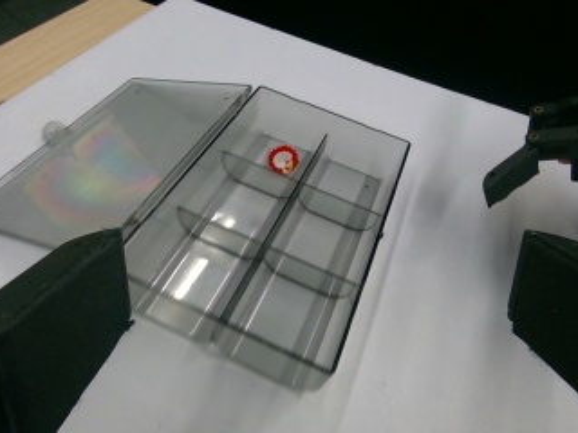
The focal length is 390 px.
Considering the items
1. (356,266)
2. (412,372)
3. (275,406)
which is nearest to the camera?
(275,406)

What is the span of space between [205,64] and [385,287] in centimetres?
27.4

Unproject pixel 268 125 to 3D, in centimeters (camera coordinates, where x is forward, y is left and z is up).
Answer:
(32.4, 1.7, 7.5)

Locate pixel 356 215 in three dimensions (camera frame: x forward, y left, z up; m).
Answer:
(0.272, -0.047, 0.001)

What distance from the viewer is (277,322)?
0.772ft

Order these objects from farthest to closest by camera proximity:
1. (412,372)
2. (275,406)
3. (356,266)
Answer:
(356,266), (412,372), (275,406)

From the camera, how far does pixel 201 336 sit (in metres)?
0.215

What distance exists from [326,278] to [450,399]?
0.322 ft

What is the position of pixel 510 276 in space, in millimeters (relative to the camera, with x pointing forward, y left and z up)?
(282, -159, -44)

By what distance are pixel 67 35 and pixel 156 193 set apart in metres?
0.307

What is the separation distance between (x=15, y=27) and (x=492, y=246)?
1.596m

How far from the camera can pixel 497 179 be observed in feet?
0.805

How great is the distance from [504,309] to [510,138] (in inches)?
7.60

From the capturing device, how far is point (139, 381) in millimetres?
204

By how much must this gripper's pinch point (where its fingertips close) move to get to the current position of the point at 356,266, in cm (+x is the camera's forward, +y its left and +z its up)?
(15.5, -3.8, -2.6)

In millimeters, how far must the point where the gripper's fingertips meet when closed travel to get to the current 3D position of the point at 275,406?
134

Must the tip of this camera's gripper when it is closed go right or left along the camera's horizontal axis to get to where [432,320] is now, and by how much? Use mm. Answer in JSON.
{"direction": "right", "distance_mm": 84}

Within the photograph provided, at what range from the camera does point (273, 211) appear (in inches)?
11.19

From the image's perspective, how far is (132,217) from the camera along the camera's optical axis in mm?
213

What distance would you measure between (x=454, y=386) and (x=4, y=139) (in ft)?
1.156

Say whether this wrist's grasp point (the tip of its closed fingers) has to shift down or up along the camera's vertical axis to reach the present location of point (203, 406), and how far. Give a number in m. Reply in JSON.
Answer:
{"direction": "down", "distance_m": 0.091}

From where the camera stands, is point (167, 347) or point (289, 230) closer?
point (167, 347)

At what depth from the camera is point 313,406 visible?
0.211 meters

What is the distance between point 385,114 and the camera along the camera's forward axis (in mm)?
375

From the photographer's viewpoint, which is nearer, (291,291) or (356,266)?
(291,291)

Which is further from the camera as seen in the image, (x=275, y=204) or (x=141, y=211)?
(x=275, y=204)

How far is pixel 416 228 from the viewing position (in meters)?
0.297
